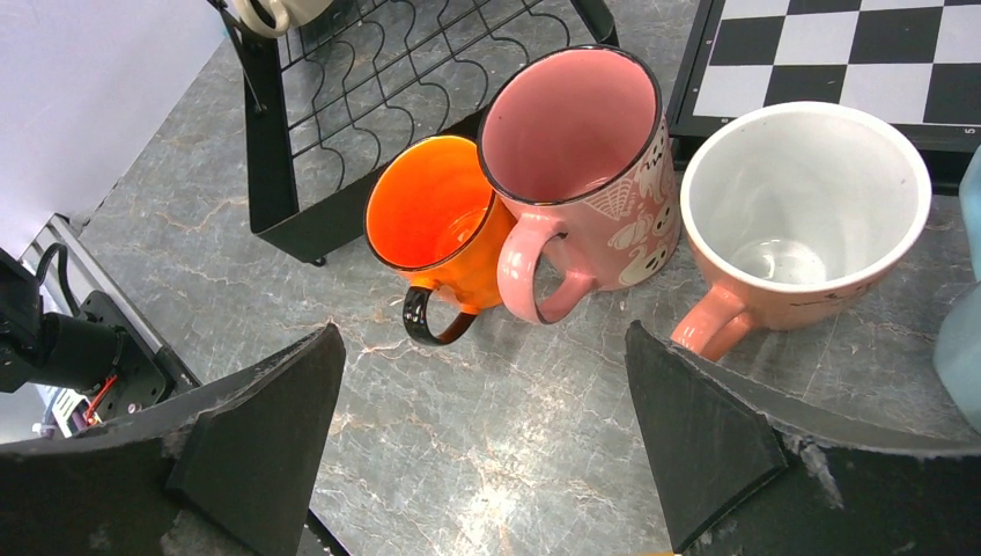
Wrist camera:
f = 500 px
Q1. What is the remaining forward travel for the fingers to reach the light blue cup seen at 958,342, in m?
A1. 0.023

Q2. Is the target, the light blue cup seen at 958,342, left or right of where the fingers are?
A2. right

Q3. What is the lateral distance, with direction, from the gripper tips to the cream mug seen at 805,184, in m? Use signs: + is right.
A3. +0.150

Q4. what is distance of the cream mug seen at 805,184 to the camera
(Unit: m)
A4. 0.233

